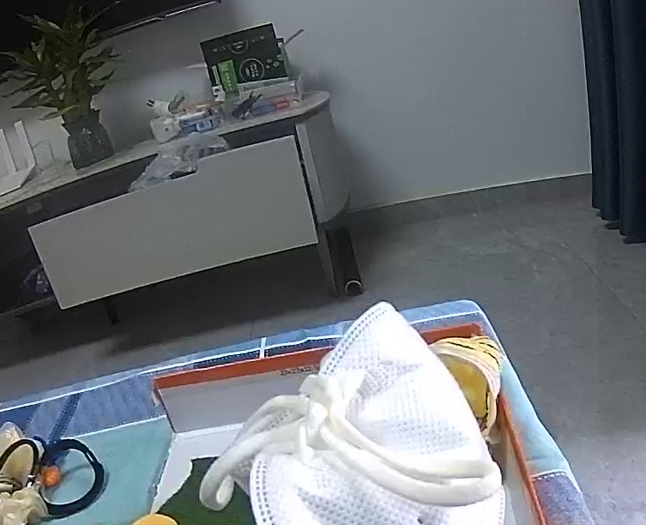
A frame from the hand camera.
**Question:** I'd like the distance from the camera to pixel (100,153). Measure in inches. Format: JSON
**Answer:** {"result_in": 55.6}

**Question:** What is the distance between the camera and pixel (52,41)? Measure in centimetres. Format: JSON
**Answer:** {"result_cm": 131.5}

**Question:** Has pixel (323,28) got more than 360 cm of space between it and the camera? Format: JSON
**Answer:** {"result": false}

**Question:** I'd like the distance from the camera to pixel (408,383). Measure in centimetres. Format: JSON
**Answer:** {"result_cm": 13.3}

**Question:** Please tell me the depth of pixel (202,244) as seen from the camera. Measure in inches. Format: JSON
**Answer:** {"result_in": 50.5}

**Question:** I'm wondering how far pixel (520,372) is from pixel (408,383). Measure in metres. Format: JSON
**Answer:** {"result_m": 0.980}

